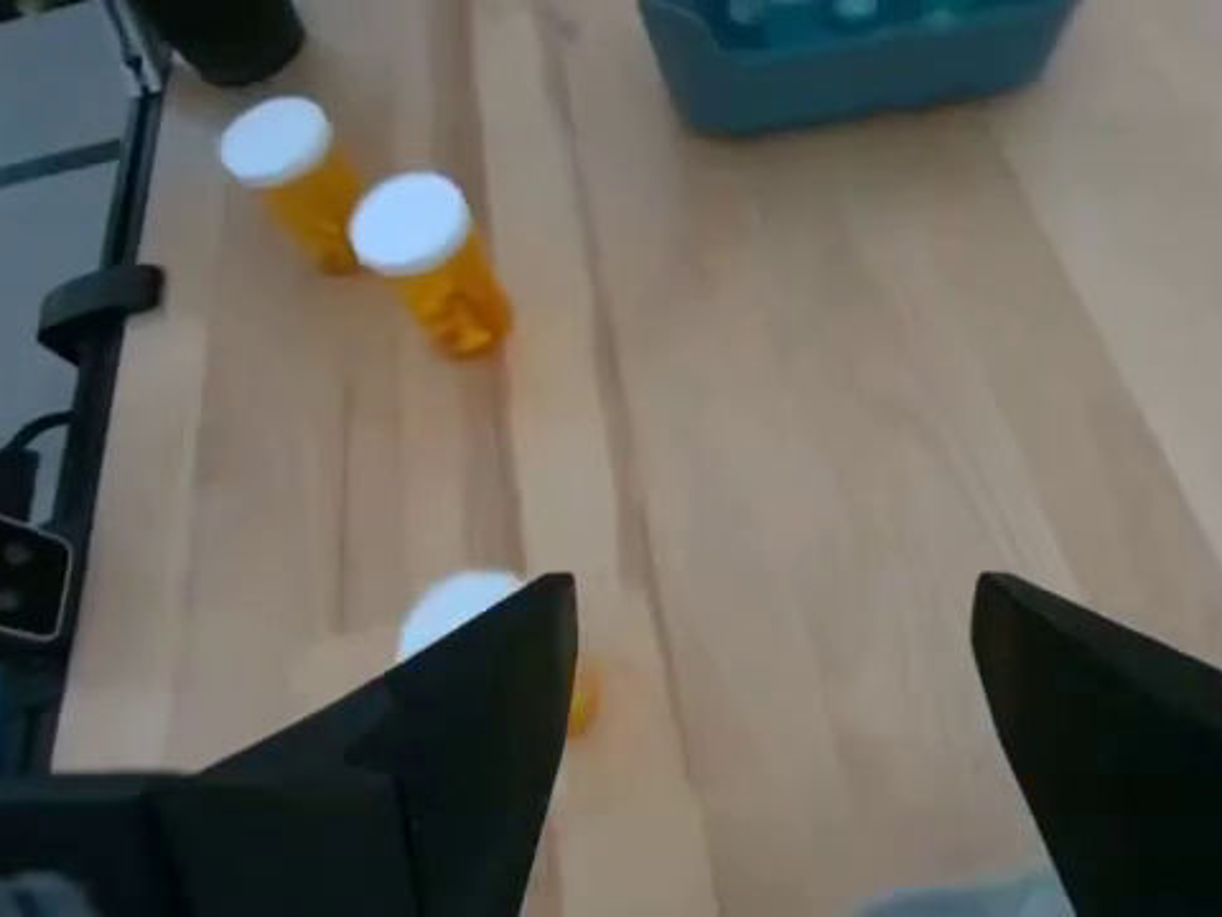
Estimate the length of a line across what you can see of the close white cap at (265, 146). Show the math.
Actual size ~ 4.5 cm
Endpoints: (225, 167), (325, 117)
Size in the image = sqrt((325 - 225)**2 + (167 - 117)**2) = 112 px
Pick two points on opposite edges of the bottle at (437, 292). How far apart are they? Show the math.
Actual size ~ 7.5 cm
Endpoints: (391, 180), (463, 354)
Size in the image = sqrt((463 - 391)**2 + (354 - 180)**2) = 188 px
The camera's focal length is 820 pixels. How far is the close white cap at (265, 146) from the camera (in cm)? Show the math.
Depth = focal length * actual size / size in the image = 820 * 4.5 / 112 = 32.9 cm
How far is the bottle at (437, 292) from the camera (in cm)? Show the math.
Depth = focal length * actual size / size in the image = 820 * 7.5 / 188 = 32.7 cm
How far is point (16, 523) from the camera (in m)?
0.305
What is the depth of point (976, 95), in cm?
38.2
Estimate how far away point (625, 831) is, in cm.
26.3
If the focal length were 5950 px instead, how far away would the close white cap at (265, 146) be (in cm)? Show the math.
Depth = focal length * actual size / size in the image = 5950 * 4.5 / 112 = 239.1 cm
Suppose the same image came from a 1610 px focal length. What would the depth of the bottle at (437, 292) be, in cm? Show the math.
Depth = focal length * actual size / size in the image = 1610 * 7.5 / 188 = 64.2 cm
